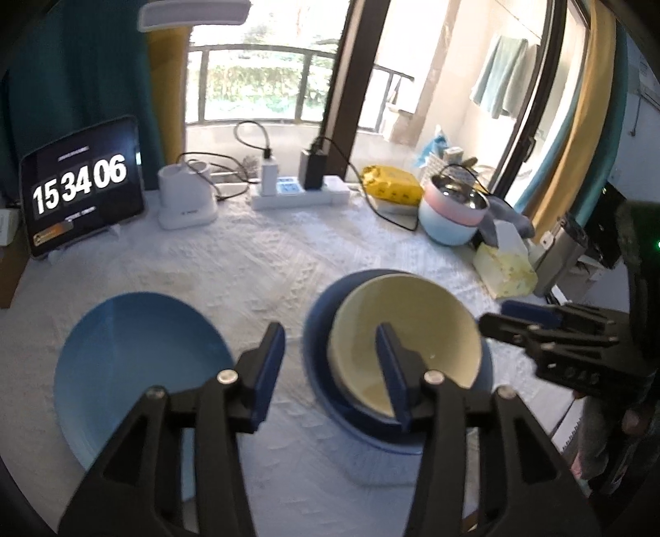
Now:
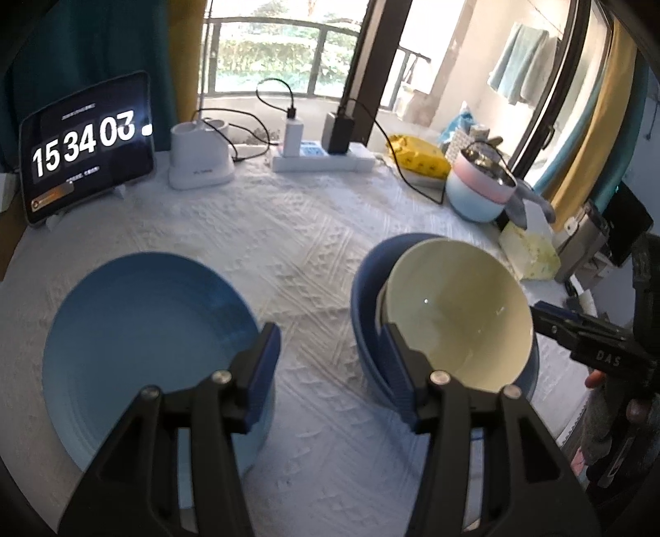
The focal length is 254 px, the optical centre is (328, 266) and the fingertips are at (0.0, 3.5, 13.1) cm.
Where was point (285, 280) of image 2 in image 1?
[260, 314]
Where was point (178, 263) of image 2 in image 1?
[166, 302]
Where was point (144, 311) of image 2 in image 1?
[141, 342]
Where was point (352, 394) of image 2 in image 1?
[318, 413]
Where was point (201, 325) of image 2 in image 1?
[187, 354]
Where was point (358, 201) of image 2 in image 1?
[331, 235]
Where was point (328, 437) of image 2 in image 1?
[296, 450]
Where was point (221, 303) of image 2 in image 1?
[203, 337]
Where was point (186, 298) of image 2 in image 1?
[175, 331]
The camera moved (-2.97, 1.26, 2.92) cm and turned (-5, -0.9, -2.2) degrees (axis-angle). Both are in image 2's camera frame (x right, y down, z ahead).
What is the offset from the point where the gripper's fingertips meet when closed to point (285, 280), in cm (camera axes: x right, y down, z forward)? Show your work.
In image 1: (260, 314)
Lens distortion: too large to triangulate
Depth ≈ 24.0 cm
Right of the camera = (x - centre x) * depth / focal length = (285 - 328) * 24.0 / 254 = -4.1 cm
Down from the camera = (y - centre y) * depth / focal length = (280 - 266) * 24.0 / 254 = 1.3 cm
Offset = (right, down, depth) - fingertips = (-4.1, 1.3, 24.0) - (0.0, 3.5, 13.1) = (-4.1, -2.2, 10.9) cm
Would closing now pinch that exact spot? no
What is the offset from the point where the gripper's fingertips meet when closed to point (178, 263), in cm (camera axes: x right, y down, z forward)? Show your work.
In image 1: (166, 302)
Lens distortion: too large to triangulate
Depth ≈ 17.7 cm
Right of the camera ≈ -12.0 cm
Down from the camera ≈ -0.2 cm
Offset = (right, down, depth) - fingertips = (-12.0, -0.2, 17.7) - (0.0, 3.5, 13.1) = (-12.0, -3.7, 4.6) cm
Would closing now pinch that exact spot? no
